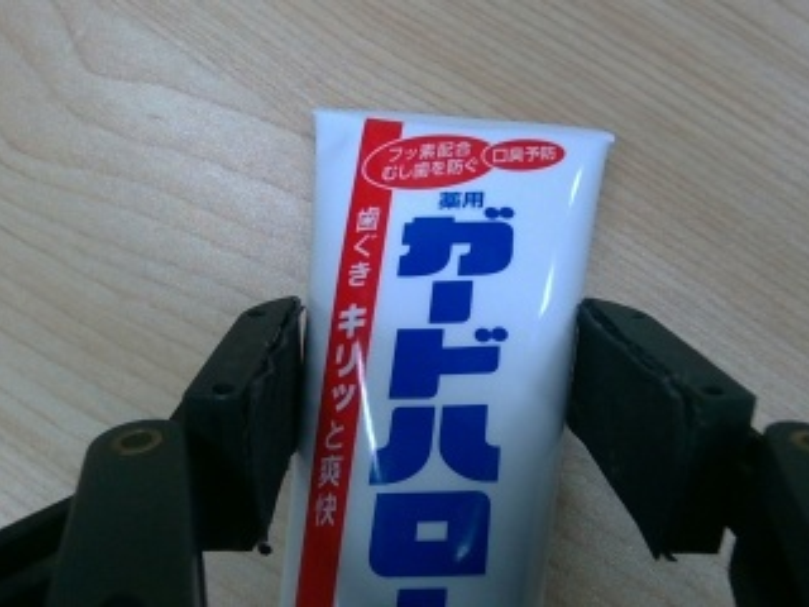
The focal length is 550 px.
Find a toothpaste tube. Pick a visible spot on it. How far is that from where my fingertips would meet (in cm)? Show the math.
Where the fingertips would meet: pixel (434, 335), depth ≈ 11.2 cm
Toothpaste tube: pixel (451, 380), depth ≈ 8.2 cm
Ahead = object depth - fingertip depth = 8.2 - 11.2 = -3.0 cm
Right of the fingertips ≈ 0.0 cm
Down from the fingertips ≈ 0.5 cm
Distance = √(ahead² + right² + down²) = √((-3.0)² + 0.0² + 0.5²) = 3.0 cm
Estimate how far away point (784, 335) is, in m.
0.114
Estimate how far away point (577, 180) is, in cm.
9.0
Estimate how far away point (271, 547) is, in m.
0.104
